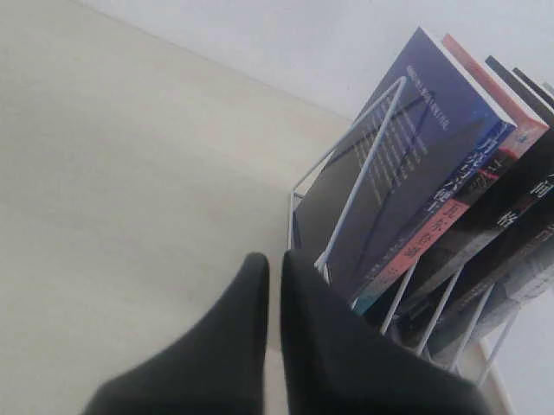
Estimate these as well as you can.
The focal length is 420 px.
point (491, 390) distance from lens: 36.2 cm
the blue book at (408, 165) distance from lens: 28.0 cm
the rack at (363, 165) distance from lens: 33.1 cm
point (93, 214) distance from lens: 34.0 cm
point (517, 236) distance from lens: 29.0 cm
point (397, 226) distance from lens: 27.6 cm
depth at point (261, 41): 63.7 cm
